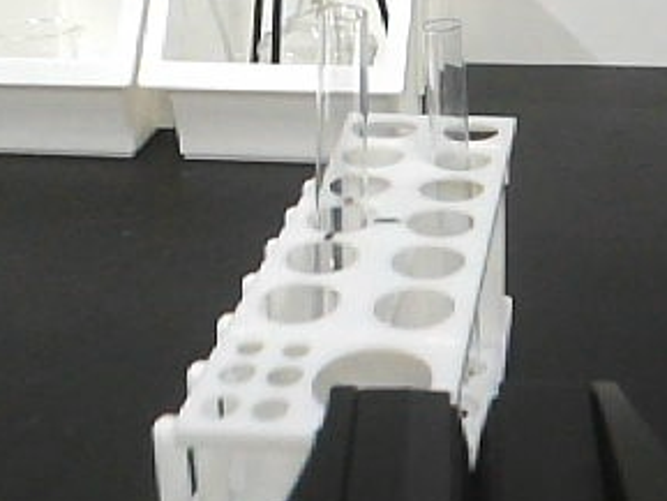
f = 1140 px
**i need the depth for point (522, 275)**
Roughly 21.8 inches.

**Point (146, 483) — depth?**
Its depth is about 16.8 inches.

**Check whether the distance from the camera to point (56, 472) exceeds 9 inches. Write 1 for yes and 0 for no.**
1

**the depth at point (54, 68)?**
It's roughly 26.8 inches from the lens.

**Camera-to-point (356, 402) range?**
4.4 inches, roughly.

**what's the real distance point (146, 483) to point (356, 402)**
My estimate is 13.0 inches.

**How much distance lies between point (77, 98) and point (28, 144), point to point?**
roughly 2.0 inches

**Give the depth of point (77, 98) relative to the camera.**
Point (77, 98) sits about 27.2 inches away.

